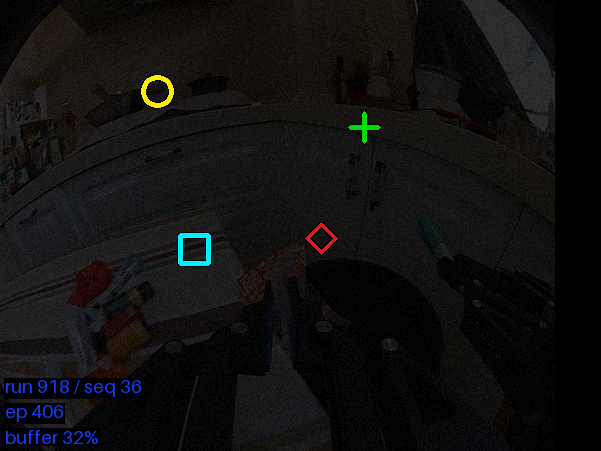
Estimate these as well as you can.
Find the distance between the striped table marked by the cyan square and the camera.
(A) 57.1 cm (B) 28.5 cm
(B)
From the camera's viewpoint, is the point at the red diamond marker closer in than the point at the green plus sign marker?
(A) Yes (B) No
(B)
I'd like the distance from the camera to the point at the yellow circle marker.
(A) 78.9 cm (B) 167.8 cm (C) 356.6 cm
(A)
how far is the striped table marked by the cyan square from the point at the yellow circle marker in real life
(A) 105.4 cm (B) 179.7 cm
(A)
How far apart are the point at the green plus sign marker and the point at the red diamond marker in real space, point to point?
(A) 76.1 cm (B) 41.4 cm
(B)
